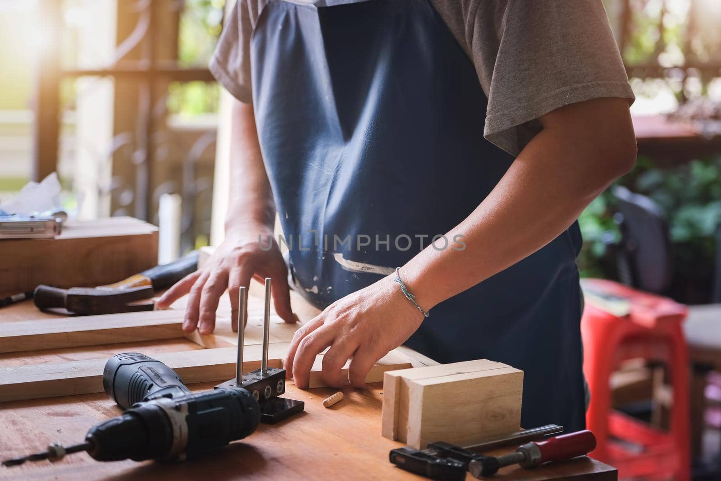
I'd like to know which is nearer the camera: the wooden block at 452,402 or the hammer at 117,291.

the wooden block

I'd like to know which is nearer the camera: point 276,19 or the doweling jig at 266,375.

the doweling jig at 266,375

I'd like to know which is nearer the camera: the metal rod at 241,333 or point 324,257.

the metal rod at 241,333

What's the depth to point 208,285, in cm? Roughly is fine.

139 cm

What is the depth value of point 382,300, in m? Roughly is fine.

1.19 m

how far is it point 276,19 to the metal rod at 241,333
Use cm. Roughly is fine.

57 cm

